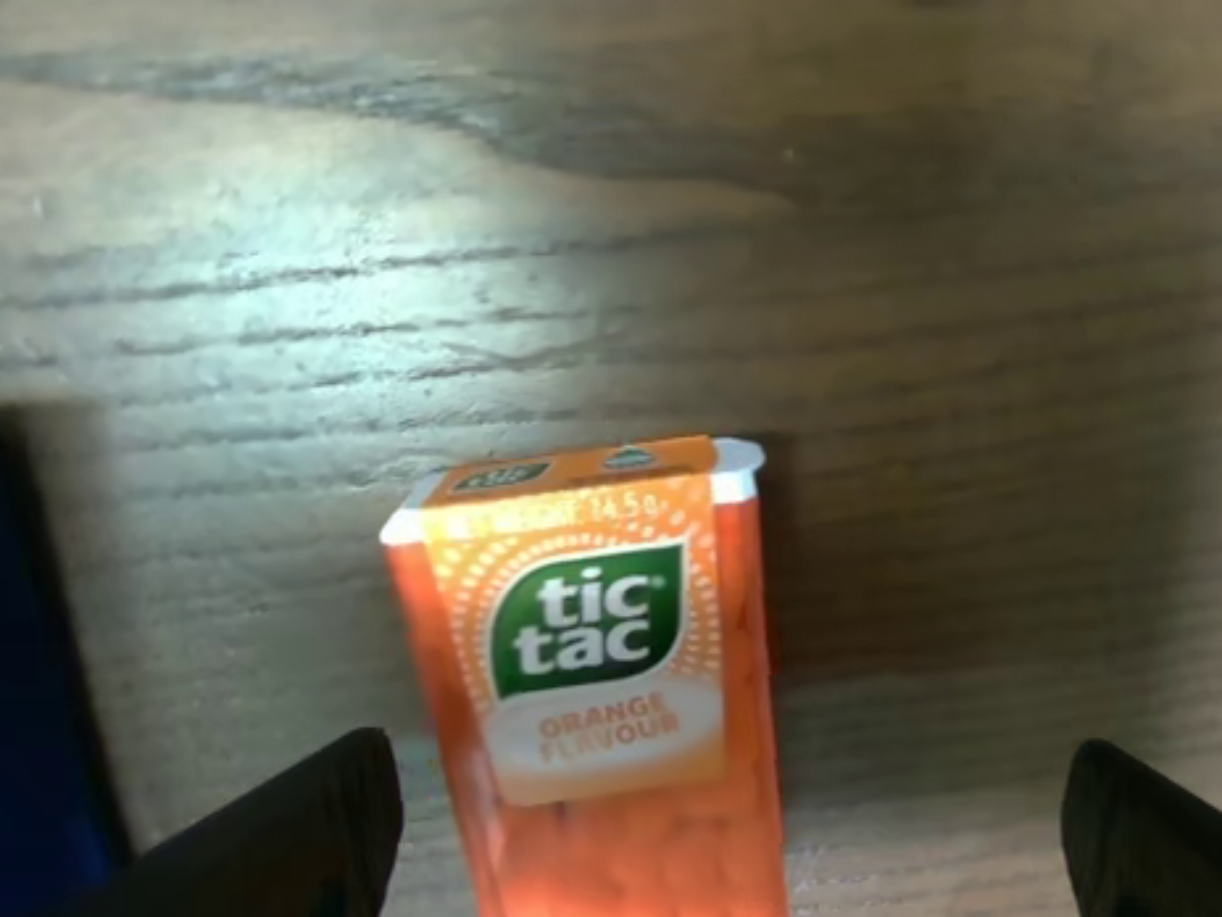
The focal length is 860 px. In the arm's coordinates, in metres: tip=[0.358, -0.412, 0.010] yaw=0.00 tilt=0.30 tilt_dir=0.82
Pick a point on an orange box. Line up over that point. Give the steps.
Orange box: pixel (578, 557)
Going straight down, the gripper lands at: (716, 792)
Gap right in the picture ~ -0.014 m
Gap up in the picture ~ 0.029 m
Picture right, in the arm's axes = (cos(yaw), sin(yaw)) = (cos(0.00), sin(0.00)) = (1.000, 0.000)
Picture up, in the arm's axes = (-sin(yaw), cos(yaw)) = (0.000, 1.000)
Move = gap right * picture right + gap up * picture up = -0.014 * (1.000, 0.000) + 0.029 * (0.000, 1.000) = (-0.014, 0.029) m
Target = tip + move = (0.358, -0.412) + (-0.014, 0.029) = (0.344, -0.383) m
Distance to move = sqrt((-0.014)**2 + 0.029**2) = 0.032 m
Lined up before the move (within 0.02 m)? 0.032 >= 0.02, so no
